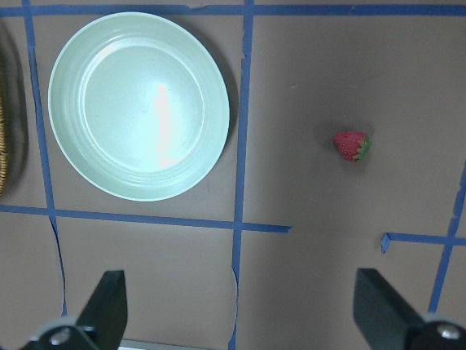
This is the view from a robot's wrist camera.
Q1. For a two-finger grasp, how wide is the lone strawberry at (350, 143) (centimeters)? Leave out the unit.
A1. 3.1

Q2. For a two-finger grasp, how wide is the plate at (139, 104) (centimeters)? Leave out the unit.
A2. 19.5

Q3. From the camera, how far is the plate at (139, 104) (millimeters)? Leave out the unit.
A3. 414

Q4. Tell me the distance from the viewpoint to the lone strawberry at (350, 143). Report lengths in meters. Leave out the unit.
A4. 0.380

